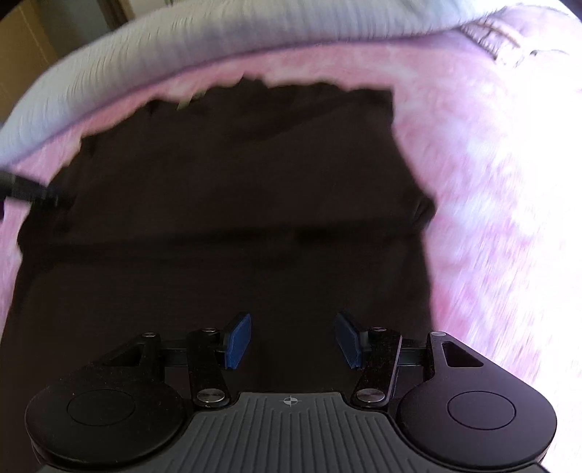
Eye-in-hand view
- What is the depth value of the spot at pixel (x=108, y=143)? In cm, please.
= 32.3
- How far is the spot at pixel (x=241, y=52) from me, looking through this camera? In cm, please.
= 35.8
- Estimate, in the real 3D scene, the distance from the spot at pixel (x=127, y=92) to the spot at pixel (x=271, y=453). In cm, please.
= 60.3
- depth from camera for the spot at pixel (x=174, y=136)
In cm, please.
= 29.0
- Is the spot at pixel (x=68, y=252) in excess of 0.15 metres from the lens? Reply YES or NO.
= YES
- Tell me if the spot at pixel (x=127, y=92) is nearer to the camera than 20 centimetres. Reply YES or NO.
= NO
